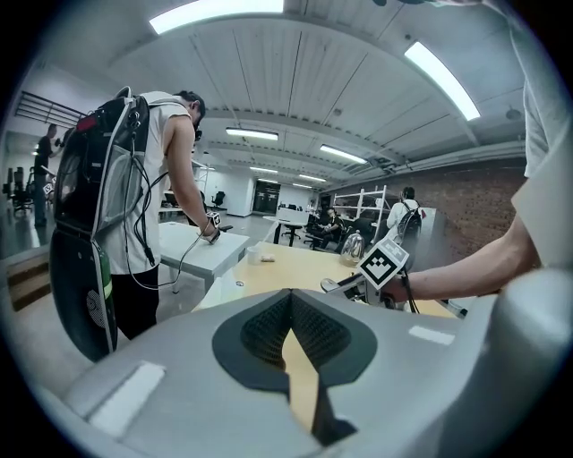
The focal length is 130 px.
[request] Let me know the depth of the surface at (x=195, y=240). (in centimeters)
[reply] 76.3 centimeters
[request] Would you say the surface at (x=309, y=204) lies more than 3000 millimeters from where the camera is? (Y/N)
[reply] Y
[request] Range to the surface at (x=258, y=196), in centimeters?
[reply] 534.1 centimeters
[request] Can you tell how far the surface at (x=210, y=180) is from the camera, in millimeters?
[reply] 4895 millimeters
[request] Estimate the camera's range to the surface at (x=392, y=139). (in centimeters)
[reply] 210.0 centimeters
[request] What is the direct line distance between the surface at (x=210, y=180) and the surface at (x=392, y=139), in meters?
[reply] 5.967 meters
